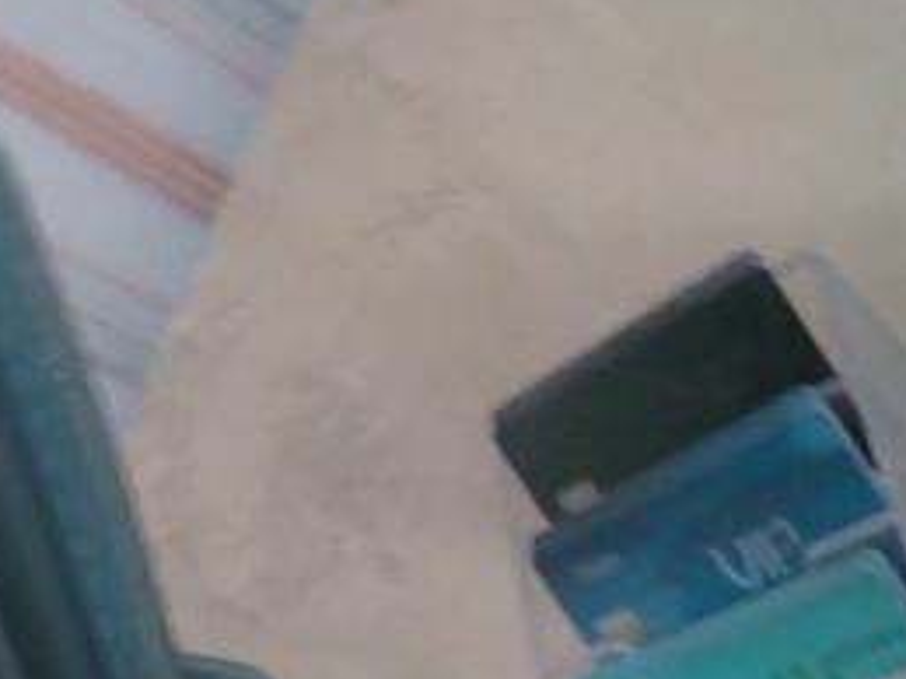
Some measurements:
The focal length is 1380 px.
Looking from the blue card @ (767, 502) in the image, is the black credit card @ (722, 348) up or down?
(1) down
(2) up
2
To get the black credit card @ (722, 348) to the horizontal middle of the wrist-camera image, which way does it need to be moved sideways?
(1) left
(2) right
1
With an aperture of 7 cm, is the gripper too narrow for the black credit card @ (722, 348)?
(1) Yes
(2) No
2
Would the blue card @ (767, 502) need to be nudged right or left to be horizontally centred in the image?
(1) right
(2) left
2
